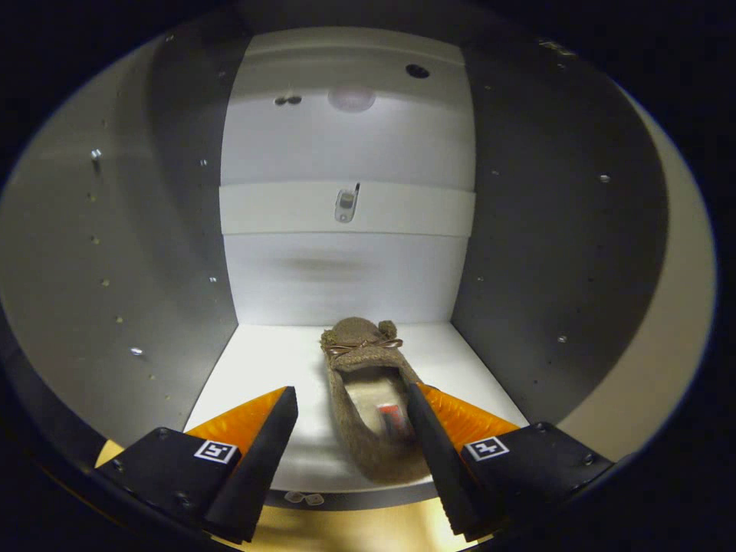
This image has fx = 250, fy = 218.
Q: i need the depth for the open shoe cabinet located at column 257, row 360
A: ~273 millimeters
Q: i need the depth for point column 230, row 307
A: ~314 millimeters
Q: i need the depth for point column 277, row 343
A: ~316 millimeters
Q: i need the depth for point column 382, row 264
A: ~339 millimeters
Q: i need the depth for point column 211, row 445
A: ~58 millimeters
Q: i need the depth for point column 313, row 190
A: ~285 millimeters
